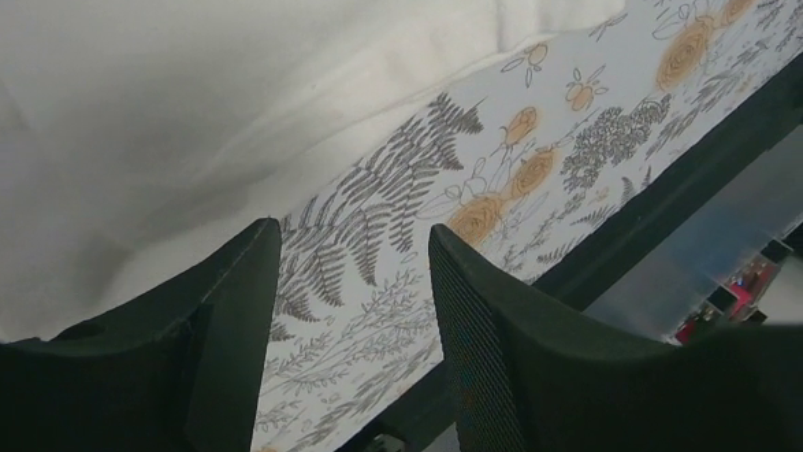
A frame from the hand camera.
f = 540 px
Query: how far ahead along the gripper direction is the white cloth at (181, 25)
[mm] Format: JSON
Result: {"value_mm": 12}
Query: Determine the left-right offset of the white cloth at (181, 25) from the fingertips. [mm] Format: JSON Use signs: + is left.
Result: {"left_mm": 35}
